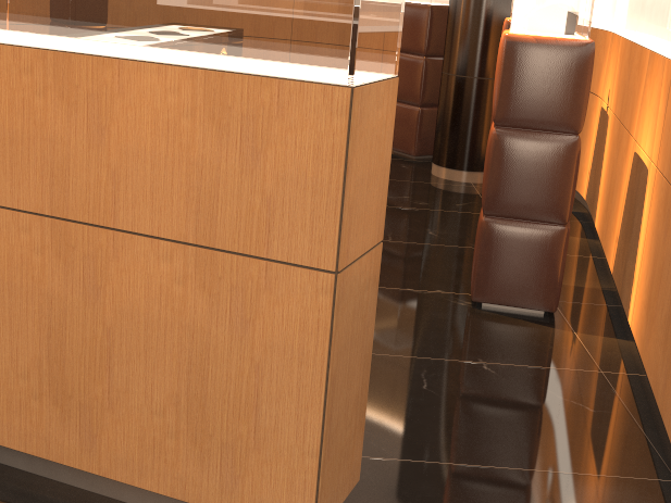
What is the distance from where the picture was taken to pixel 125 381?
3.01 m

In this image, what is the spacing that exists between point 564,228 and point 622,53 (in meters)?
1.99

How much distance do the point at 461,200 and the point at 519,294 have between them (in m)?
2.70

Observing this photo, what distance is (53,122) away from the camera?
9.45 ft

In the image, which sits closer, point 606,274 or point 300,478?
point 300,478

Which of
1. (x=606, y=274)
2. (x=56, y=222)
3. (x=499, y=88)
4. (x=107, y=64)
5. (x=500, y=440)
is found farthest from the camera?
(x=606, y=274)

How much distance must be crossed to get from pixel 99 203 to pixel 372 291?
878mm

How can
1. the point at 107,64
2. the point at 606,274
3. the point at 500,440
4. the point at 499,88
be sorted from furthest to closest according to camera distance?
the point at 606,274
the point at 499,88
the point at 500,440
the point at 107,64

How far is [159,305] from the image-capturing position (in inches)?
114

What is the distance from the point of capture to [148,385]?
117 inches

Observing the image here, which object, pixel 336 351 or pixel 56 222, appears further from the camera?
pixel 56 222

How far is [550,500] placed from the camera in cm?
346

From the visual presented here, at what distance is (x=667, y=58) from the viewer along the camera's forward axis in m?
4.79

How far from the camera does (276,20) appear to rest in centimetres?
255

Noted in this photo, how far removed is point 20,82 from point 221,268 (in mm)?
853

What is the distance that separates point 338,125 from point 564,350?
269 cm

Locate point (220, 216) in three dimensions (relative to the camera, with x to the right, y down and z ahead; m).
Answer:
(-0.33, -0.10, 2.75)

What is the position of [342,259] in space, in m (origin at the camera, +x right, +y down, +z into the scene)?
(0.02, 0.02, 2.67)

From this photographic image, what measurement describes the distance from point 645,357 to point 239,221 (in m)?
2.46

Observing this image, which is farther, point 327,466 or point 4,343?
point 4,343

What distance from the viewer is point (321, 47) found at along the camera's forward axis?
2528mm

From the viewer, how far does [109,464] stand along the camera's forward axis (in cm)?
311

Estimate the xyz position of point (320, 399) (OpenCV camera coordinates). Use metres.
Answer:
(-0.04, 0.42, 2.78)
